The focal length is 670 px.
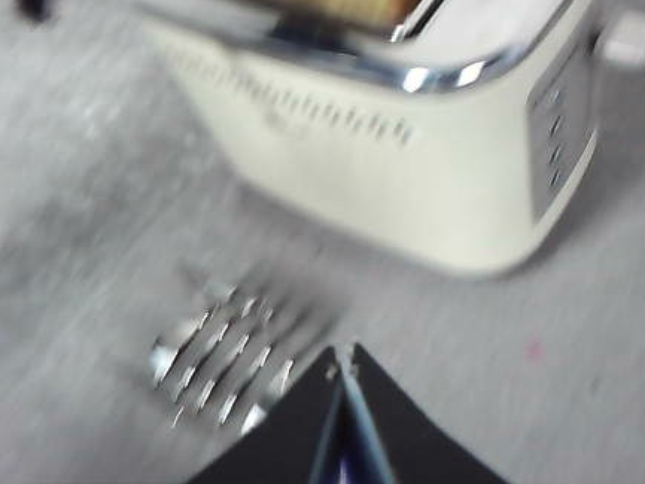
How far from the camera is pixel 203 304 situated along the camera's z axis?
472 mm

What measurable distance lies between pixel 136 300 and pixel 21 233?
143 millimetres

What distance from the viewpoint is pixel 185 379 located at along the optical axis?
1.460 ft

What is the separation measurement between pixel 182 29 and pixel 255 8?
0.049 m

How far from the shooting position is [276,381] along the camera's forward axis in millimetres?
425

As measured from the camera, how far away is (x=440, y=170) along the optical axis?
0.325 metres

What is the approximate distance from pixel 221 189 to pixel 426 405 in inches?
9.40

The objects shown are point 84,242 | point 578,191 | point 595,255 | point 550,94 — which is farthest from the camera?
point 84,242

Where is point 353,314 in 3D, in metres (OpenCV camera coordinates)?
(0.020, 0.047, 0.434)

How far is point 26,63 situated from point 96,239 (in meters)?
0.272

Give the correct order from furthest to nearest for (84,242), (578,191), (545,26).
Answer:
(84,242)
(578,191)
(545,26)

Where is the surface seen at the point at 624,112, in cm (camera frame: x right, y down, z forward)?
(20.7, -8.9, 45.5)

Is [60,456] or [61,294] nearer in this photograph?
[60,456]

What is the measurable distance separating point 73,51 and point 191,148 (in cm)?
21.9

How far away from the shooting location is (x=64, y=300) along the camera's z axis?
1.681ft

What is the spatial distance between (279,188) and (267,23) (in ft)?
0.517

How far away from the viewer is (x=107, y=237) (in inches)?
21.02

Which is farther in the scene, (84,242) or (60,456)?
(84,242)

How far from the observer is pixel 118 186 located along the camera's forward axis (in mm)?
561

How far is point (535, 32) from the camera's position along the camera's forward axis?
0.278 meters

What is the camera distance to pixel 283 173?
43.0 cm

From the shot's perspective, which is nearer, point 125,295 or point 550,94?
point 550,94

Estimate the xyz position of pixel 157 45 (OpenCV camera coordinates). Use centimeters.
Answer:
(-9.6, -11.4, 39.3)
